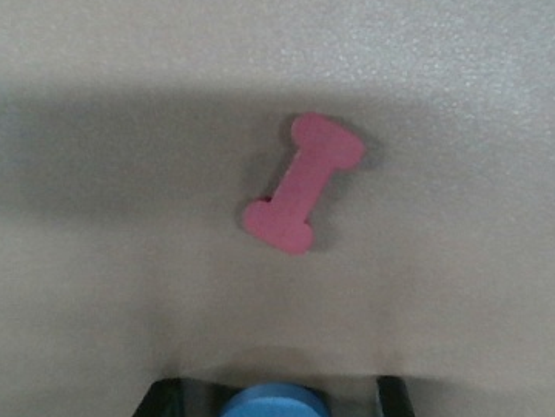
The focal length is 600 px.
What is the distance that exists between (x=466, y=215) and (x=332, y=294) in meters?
0.038

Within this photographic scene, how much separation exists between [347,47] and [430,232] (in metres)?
0.049

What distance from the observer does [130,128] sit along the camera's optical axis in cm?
14.4

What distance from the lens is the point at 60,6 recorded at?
0.139 metres

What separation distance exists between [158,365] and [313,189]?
61 millimetres

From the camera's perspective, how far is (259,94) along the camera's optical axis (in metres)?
0.140

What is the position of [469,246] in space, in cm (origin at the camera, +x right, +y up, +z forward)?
(4.7, -0.9, 14.4)

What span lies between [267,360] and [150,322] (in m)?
0.031

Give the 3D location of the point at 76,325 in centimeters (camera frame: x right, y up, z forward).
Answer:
(-5.0, -2.9, 15.3)

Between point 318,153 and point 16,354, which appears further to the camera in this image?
point 16,354

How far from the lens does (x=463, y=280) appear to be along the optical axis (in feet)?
0.477

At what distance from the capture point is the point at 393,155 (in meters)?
0.141

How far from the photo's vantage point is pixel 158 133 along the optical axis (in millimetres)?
143

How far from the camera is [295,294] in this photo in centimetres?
14.9

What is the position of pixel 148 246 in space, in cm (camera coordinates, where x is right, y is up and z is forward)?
(-3.1, -0.9, 14.8)

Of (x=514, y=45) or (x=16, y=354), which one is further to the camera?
(x=16, y=354)

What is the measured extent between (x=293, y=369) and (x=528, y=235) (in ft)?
0.221

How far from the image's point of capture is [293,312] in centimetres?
14.9

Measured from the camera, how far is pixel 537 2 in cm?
13.3

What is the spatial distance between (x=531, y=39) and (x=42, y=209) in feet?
0.405
